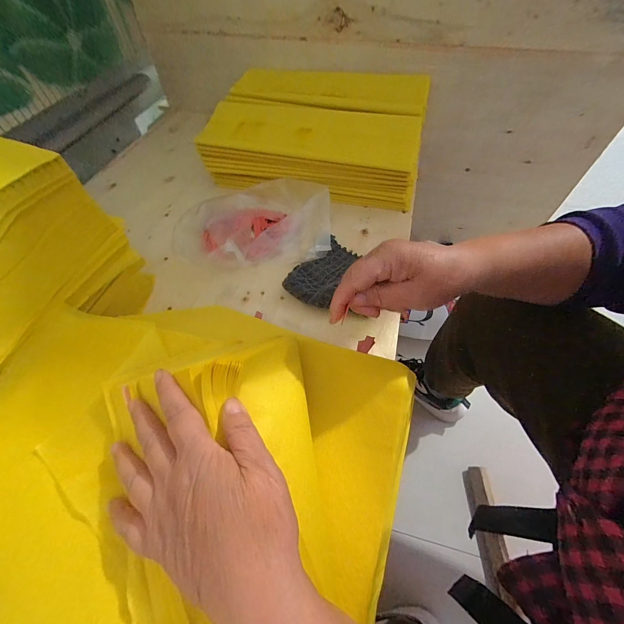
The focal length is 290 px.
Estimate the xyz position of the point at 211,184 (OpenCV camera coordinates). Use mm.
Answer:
(-191, -244, 550)

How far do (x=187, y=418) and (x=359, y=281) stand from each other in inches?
6.35

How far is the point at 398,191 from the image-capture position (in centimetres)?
47.8

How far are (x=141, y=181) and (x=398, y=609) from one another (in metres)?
0.953

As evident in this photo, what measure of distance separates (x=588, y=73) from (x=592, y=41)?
0.048 m

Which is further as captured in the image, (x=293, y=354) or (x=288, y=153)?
(x=288, y=153)

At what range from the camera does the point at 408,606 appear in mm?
532

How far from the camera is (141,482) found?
191mm

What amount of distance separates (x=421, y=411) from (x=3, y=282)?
76.7 cm

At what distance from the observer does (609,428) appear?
0.206 metres

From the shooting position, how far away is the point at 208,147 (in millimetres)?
489

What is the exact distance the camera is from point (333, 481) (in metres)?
0.262

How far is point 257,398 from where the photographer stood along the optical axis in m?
0.225

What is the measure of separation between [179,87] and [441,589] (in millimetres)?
1220

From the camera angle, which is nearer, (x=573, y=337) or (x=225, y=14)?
(x=573, y=337)

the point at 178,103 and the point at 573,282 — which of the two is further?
the point at 178,103

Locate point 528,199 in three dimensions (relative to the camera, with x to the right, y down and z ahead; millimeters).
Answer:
(530, -275, 705)

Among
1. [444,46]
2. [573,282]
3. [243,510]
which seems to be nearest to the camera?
[243,510]

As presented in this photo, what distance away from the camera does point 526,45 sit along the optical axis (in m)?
0.500

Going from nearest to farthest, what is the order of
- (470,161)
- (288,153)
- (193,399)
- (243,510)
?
(243,510) < (193,399) < (288,153) < (470,161)

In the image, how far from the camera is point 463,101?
577 mm

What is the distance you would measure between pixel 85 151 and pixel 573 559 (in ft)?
3.210

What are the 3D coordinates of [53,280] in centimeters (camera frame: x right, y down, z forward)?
(-25.2, -3.0, 28.1)
